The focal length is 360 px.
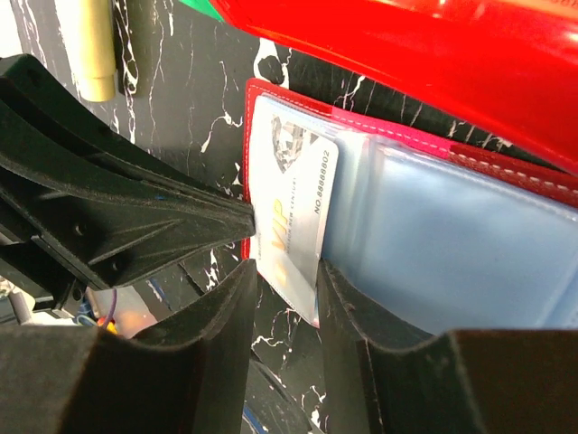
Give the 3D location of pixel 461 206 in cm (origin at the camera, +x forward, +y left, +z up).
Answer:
(10.1, -4.9, 0.4)

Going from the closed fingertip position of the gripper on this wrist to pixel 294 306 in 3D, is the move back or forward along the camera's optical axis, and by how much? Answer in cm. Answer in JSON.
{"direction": "forward", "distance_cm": 2.6}

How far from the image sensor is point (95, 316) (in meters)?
0.718

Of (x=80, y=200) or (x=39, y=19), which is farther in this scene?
(x=39, y=19)

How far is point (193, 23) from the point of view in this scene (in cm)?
18.4

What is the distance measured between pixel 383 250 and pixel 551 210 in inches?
2.03

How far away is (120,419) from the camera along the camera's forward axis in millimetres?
37

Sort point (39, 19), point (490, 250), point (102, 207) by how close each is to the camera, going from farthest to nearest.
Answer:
point (39, 19), point (102, 207), point (490, 250)

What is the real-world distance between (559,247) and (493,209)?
17mm

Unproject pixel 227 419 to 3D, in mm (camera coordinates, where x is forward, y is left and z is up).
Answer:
(79, 14, -45)

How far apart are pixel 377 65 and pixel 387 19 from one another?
0.043 feet

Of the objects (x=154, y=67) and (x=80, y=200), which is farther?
(x=154, y=67)

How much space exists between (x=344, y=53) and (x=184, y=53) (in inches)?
5.77

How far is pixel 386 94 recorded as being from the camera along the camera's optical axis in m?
0.117

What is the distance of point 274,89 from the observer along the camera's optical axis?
0.152m

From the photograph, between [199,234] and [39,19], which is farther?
[39,19]

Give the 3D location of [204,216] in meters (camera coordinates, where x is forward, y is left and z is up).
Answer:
(0.170, 0.041, 0.002)

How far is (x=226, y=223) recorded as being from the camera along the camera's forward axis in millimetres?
176

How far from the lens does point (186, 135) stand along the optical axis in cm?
22.5

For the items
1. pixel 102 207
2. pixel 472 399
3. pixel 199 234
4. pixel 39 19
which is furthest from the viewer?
pixel 39 19

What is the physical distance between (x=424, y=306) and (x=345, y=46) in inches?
3.33

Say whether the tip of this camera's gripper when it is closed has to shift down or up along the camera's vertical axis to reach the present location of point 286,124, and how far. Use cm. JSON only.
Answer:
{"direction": "up", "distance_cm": 5.8}

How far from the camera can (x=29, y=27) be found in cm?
44.3

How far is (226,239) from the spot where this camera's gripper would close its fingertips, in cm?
4.8

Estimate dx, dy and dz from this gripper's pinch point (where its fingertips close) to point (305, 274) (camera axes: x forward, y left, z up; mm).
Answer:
(9, -9, -4)

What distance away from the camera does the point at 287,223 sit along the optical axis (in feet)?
0.509

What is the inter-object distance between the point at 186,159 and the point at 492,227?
19.0 centimetres
